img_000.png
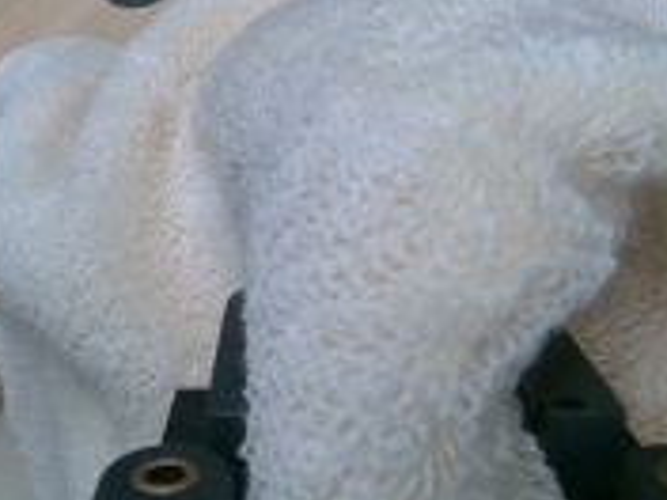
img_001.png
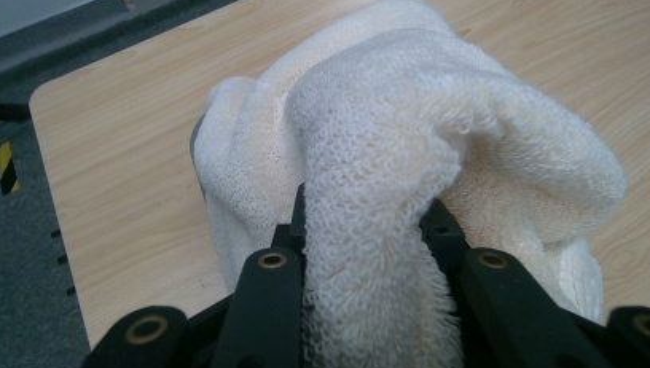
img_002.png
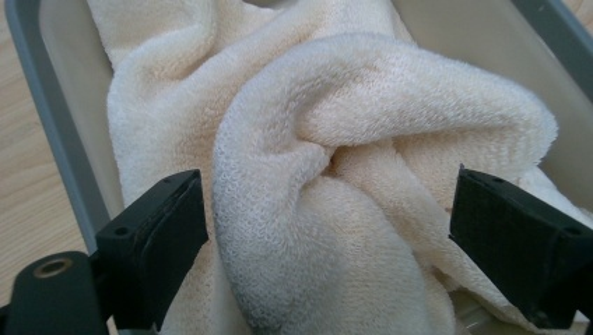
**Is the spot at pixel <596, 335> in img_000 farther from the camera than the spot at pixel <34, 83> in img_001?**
no

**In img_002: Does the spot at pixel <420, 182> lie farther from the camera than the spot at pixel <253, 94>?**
yes

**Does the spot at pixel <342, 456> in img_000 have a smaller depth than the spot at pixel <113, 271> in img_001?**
yes

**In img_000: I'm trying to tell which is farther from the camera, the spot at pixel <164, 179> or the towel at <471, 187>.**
the spot at pixel <164, 179>

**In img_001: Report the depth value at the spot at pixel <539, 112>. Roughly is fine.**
roughly 9cm

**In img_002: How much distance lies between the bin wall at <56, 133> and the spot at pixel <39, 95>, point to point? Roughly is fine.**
roughly 2cm

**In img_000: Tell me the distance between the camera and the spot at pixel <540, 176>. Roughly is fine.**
roughly 8cm

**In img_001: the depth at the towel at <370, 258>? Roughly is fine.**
roughly 7cm

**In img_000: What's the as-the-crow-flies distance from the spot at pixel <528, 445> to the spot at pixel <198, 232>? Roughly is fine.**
roughly 8cm

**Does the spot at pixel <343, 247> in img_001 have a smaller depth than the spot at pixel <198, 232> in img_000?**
yes

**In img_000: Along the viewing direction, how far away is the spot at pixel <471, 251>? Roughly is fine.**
roughly 8cm

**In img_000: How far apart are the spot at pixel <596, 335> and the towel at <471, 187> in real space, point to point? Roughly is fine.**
roughly 4cm

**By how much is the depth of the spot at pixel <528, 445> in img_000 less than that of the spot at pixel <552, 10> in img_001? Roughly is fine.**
32cm

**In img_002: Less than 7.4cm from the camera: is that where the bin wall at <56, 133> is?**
no

